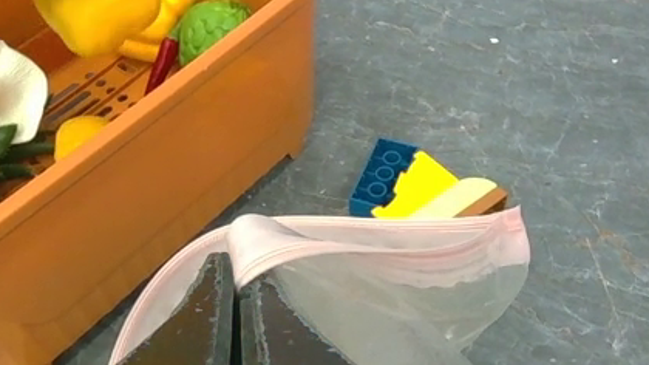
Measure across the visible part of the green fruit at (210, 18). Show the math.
Physical size ≈ 5.4 cm
Edge pixels: (180, 42), (235, 0)
Apparent size = √((235 − 180)² + (42 − 0)²) = 69 px
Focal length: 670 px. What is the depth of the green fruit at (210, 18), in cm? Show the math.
Distance from the camera = focal length × physical size ÷ apparent size = 670 × 5.4 ÷ 69 = 52.4 cm
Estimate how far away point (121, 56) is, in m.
0.612
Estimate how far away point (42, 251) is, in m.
0.354
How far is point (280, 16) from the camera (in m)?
0.387
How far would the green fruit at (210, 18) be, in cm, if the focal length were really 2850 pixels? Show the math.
Distance from the camera = focal length × physical size ÷ apparent size = 2850 × 5.4 ÷ 69 = 223.0 cm
